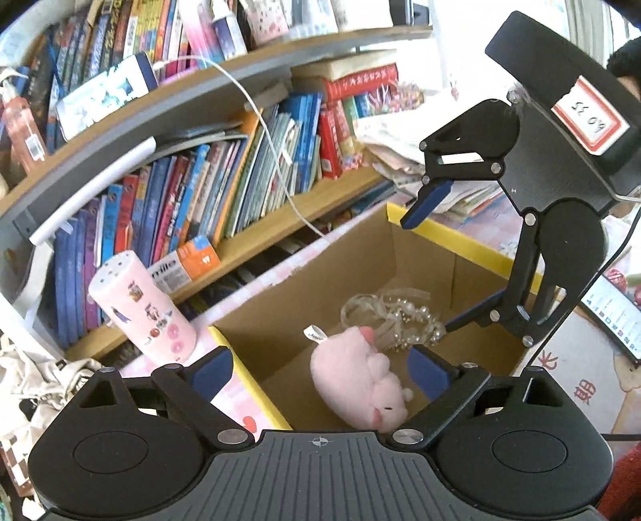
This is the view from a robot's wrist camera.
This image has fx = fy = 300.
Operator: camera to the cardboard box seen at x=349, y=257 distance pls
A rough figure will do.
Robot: 34 cm
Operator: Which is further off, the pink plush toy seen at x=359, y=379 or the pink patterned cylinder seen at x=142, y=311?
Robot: the pink patterned cylinder
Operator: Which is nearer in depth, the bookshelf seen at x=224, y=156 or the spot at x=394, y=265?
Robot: the spot at x=394, y=265
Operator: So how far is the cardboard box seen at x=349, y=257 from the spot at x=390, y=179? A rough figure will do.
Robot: 26 cm
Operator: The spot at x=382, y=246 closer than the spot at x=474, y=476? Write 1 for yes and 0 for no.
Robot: 0
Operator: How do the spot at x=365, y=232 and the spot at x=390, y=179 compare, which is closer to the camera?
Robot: the spot at x=365, y=232
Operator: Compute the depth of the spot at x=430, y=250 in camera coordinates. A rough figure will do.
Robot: 32 cm
